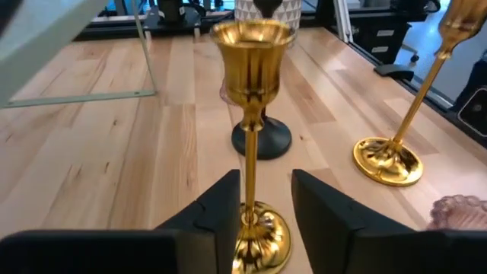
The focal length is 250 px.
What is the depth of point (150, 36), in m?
0.553
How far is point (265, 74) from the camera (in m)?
0.091
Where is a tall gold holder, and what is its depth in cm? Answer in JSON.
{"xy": [384, 159], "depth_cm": 24.7}
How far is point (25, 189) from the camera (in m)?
0.235
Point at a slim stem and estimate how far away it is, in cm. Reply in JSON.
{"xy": [440, 60], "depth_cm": 18.5}
